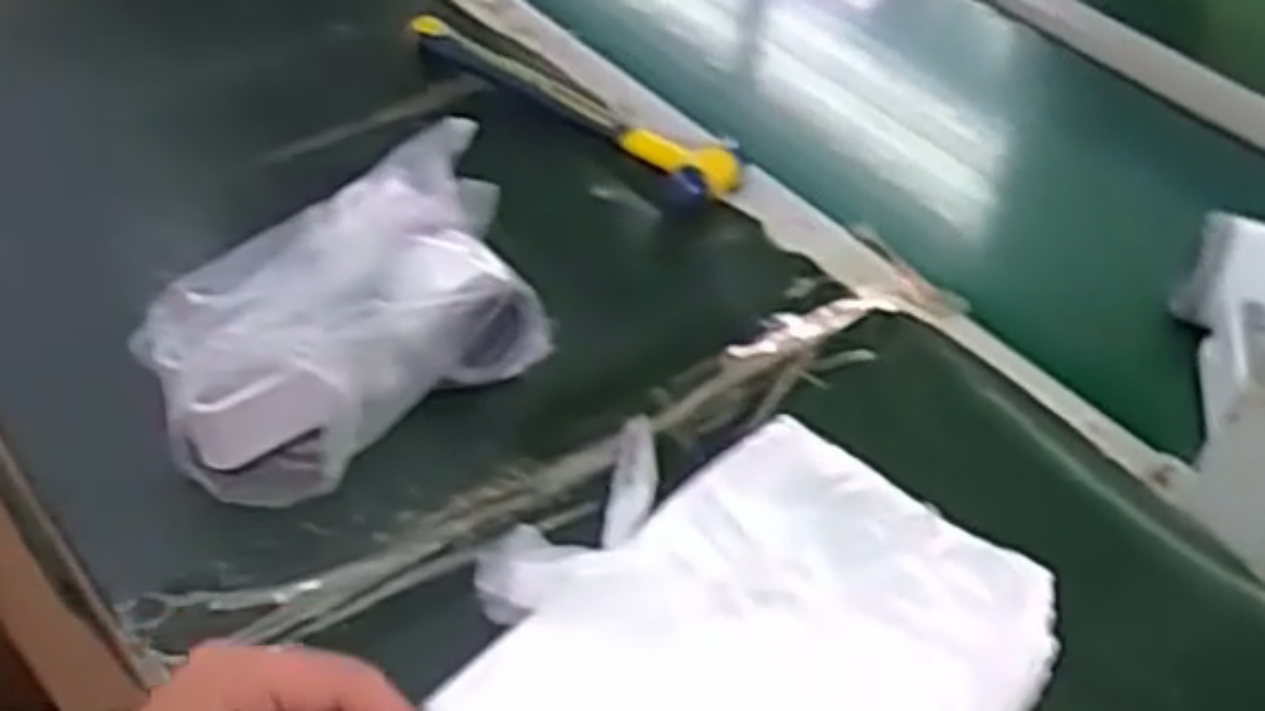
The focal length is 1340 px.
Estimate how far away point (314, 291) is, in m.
0.58
